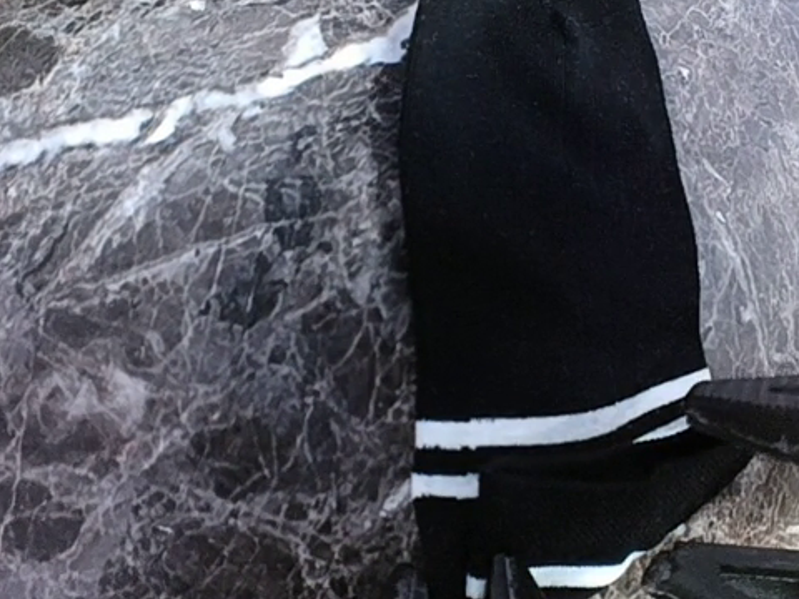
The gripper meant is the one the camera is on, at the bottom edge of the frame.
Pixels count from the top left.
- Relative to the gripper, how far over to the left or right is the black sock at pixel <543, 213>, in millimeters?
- 18 millimeters right
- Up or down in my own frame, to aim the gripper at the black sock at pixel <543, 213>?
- up
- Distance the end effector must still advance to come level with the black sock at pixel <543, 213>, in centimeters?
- 5.1 centimeters
